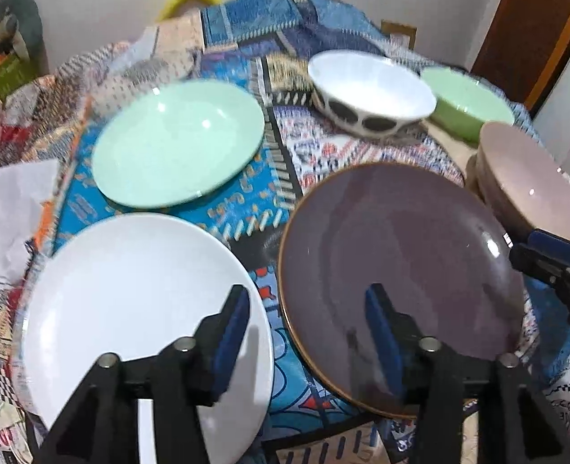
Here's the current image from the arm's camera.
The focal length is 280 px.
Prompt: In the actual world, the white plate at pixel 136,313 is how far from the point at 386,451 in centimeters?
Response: 18.2 centimetres

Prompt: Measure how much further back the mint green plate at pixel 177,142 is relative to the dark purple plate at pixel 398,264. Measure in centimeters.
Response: 7.9 centimetres

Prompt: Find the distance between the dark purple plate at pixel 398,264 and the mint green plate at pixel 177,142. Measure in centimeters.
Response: 23.4 centimetres

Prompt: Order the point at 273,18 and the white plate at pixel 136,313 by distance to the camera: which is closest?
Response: the white plate at pixel 136,313

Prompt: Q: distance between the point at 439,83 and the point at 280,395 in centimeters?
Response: 42.3 centimetres

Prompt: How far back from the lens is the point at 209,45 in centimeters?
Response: 56.1 centimetres

